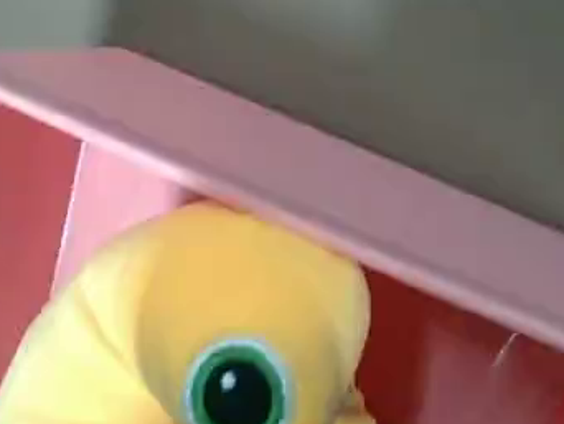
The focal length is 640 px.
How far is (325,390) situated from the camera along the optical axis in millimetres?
125

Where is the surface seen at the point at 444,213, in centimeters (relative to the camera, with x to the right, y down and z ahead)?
(4.9, 0.1, 19.4)

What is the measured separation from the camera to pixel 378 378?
0.850 ft

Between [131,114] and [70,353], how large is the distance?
2.43 inches

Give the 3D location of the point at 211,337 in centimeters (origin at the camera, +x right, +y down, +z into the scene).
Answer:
(-1.3, 2.4, 12.3)

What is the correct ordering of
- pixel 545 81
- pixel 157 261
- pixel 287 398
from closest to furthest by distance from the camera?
pixel 287 398 < pixel 157 261 < pixel 545 81

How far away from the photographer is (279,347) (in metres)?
0.122

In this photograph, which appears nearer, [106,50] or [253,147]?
[253,147]

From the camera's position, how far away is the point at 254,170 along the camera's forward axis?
0.163 m

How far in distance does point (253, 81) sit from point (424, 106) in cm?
6.4

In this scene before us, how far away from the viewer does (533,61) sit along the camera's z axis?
8.52 inches

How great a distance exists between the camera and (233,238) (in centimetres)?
13.9

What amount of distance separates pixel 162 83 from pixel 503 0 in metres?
0.117

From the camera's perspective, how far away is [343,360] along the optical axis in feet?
0.432

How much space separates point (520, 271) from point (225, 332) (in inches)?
3.31

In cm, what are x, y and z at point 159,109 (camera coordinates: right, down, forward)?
(-3.5, -2.9, 18.3)

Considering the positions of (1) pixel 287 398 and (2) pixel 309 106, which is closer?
(1) pixel 287 398

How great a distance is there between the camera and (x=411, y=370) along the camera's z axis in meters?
0.254

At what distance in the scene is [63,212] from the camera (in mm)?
260

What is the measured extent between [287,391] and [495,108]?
147mm

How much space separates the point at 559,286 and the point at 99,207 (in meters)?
0.175

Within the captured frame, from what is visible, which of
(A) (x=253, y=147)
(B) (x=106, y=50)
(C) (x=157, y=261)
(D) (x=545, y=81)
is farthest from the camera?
(B) (x=106, y=50)

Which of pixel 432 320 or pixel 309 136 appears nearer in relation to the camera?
pixel 309 136
